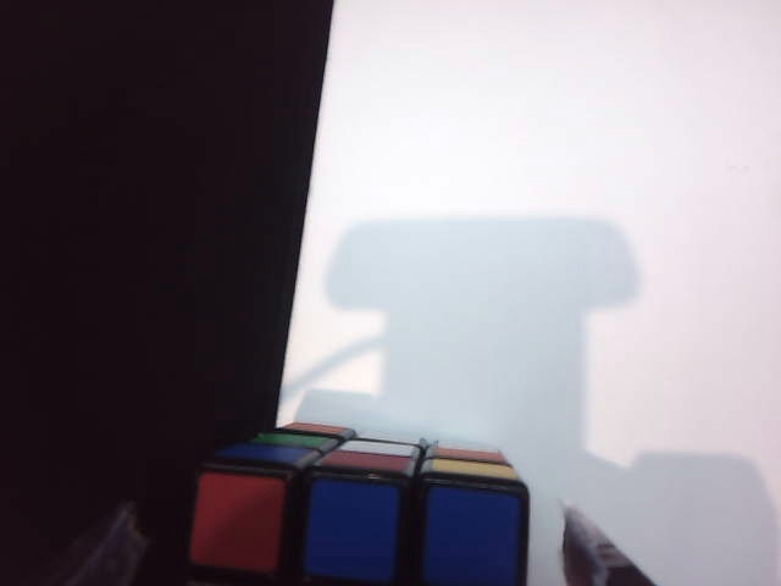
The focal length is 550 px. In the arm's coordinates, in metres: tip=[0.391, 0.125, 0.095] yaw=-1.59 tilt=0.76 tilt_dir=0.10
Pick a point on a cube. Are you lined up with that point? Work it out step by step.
Cube: at (472, 503)
Going straight down, the gripper lands at: (345, 507)
Offset right in the image ~ 0.021 m
Offset up in the image ~ 0.001 m
Image right, in the arm's axes = (cos(yaw), sin(yaw)) = (cos(-1.59), sin(-1.59)) = (-0.019, -1.000)
Image up, in the arm's axes = (-sin(yaw), cos(yaw)) = (1.000, -0.019)
Move = offset right * image right + offset up * image up = 0.021 * (-0.019, -1.000) + 0.001 * (1.000, -0.019) = (0.001, -0.021) m
Goal = tip + move = (0.391, 0.125) + (0.001, -0.021) = (0.392, 0.104) m
Distance to move = sqrt(0.001**2 + (-0.021)**2) = 0.021 m
Lined up (within 0.02 m)? 0.021 >= 0.02, so no
